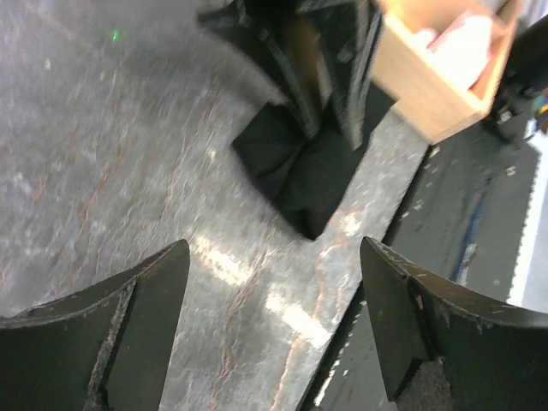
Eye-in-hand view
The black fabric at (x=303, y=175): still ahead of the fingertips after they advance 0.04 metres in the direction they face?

yes

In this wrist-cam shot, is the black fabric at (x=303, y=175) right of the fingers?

yes

